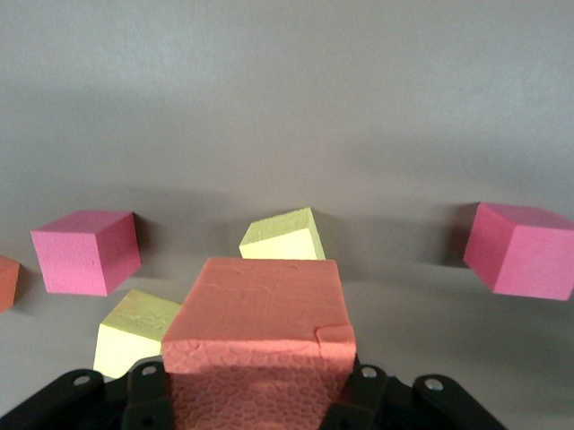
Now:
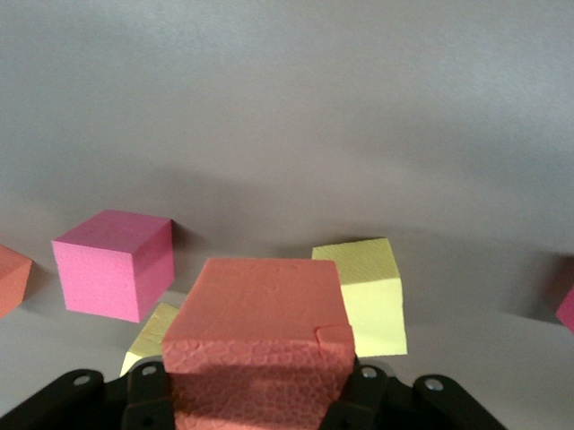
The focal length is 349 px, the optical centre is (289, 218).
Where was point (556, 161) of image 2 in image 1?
[428, 127]
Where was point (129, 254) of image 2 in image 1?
[93, 235]
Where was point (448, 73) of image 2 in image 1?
[330, 68]
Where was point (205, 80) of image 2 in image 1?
[147, 94]
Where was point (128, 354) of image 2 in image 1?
[101, 326]
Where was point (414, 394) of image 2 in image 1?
on the gripper
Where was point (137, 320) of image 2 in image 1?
[105, 294]
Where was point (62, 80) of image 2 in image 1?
[35, 106]
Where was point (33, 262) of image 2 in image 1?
[21, 266]
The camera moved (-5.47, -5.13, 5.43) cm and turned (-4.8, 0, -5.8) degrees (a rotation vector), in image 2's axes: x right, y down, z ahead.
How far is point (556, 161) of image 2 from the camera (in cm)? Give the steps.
Match in image 1: (428, 127)
Lens distortion: small
With the camera's turn undone = (428, 127) rotated by (4.8, 0, 5.8) degrees = (442, 110)
Parallax in x = 442 - 556 = -114 px
Pixels from centre = 442 - 289 = 153 px
Depth = (focal length · move right - pixels from centre · move ahead) / parallax = (349 · (-5.47) - 153 · 5.43) / (-114) = (-1909.03 - 830.79) / (-114) = -2739.82 / (-114) = 24.0 cm
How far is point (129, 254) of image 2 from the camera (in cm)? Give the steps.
Match in image 1: (93, 235)
Lens distortion: small
With the camera's turn undone = (93, 235) rotated by (4.8, 0, 5.8) degrees = (93, 186)
Parallax in y = 186 - 254 = -68 px
Pixels from centre = 186 - 218 = -32 px
Depth = (focal length · move down - pixels from centre · move ahead) / parallax = (349 · (-5.13) - (-32) · 5.43) / (-68) = (-1790.37 - (-173.76)) / (-68) = -1616.61 / (-68) = 23.8 cm
